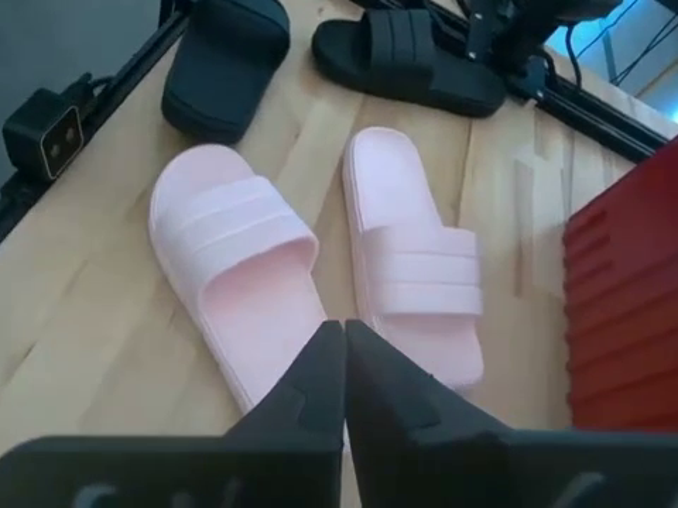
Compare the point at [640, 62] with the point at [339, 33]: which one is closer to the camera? point at [339, 33]
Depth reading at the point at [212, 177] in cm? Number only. 33.5
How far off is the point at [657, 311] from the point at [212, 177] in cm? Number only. 35.2
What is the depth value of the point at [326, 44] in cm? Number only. 48.8
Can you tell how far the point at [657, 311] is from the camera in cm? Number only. 36.6
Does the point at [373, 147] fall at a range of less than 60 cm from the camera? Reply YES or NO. YES
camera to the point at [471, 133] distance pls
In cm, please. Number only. 55.8
